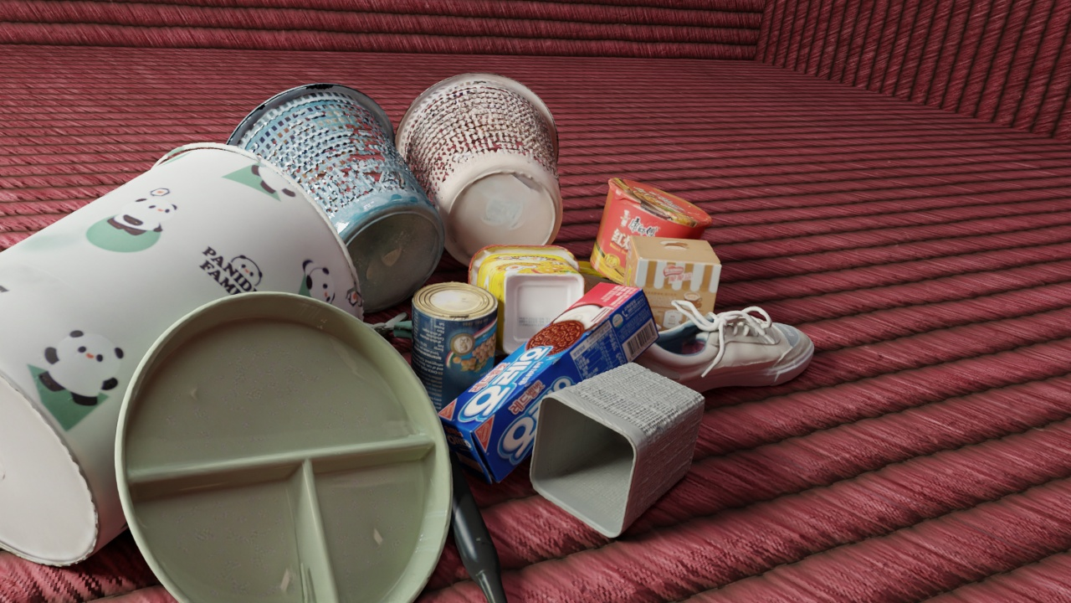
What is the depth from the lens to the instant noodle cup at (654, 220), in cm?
96.4
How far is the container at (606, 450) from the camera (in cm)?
60.7
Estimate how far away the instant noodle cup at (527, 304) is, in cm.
75.1
